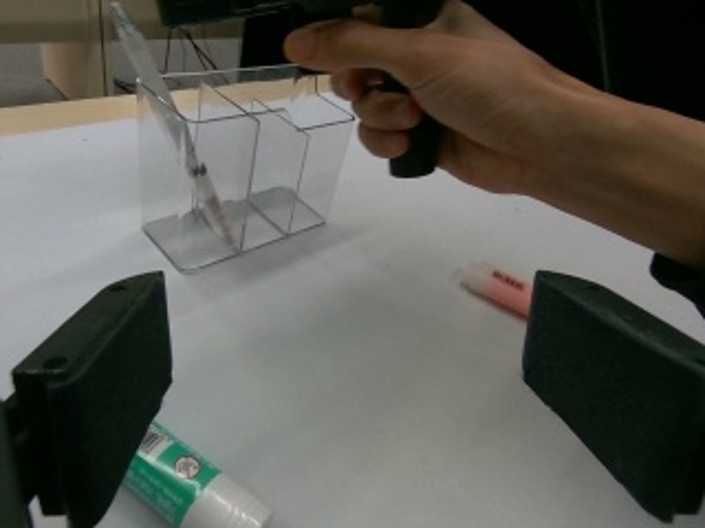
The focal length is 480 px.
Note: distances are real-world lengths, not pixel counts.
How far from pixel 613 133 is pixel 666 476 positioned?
0.172 metres

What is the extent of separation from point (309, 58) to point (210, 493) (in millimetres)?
183

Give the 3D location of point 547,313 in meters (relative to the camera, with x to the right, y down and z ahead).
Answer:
(0.036, 0.009, 0.091)

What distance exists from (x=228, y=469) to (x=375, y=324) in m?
0.127

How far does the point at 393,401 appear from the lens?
0.254 metres

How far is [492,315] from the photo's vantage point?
332 millimetres

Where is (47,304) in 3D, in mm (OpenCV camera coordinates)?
(-163, 22, 241)

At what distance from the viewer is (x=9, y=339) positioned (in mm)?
219

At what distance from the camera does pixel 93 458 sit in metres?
0.064

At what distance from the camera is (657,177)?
21.0cm

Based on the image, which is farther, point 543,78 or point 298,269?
point 298,269

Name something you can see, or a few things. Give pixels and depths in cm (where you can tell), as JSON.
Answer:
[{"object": "clear organizer", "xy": [243, 166]}, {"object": "glue stick", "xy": [199, 487], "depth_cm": 16.9}]

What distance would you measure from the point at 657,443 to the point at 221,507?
14.4 cm

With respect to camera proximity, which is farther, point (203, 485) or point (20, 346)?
point (20, 346)

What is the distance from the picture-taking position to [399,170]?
0.252 m

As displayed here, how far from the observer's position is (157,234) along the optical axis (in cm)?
29.2

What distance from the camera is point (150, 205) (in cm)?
28.6
